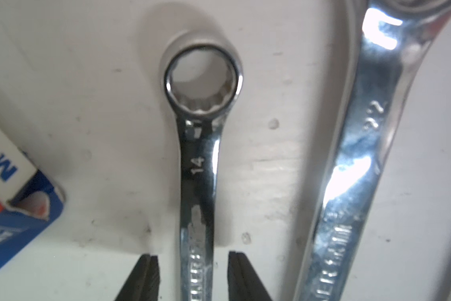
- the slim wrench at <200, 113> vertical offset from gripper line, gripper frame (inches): up 2.1
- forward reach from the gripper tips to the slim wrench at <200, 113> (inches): 0.3
